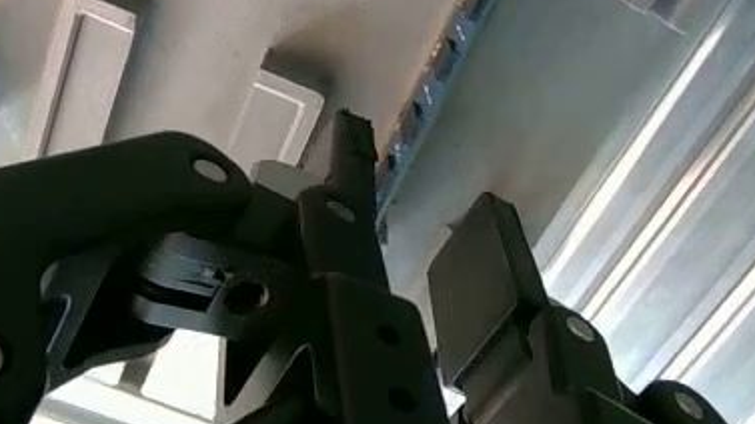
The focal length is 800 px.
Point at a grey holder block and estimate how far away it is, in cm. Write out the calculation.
Location: (91, 41)
Endpoints: (45, 66), (120, 89)
Apparent size = sqrt((120 - 45)^2 + (89 - 66)^2) = 78 px
Physical size ≈ 1.8 cm
Depth = focal length * physical size / apparent size = 800 * 1.8 / 78 = 18.5 cm
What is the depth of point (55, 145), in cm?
20.3
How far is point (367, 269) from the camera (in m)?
0.11
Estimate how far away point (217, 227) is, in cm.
11.1
